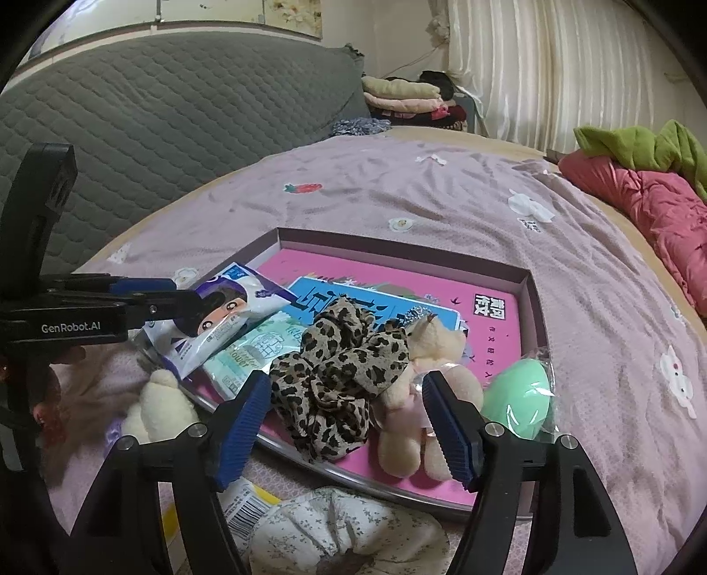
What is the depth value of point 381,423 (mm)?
Roughly 138 millimetres.
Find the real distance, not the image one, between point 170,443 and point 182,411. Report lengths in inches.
I'd say 3.2 inches.
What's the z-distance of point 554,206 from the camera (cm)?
40.1 centimetres.
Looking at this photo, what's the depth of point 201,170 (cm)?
I'd estimate 62.3 centimetres.
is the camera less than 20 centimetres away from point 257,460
Yes.
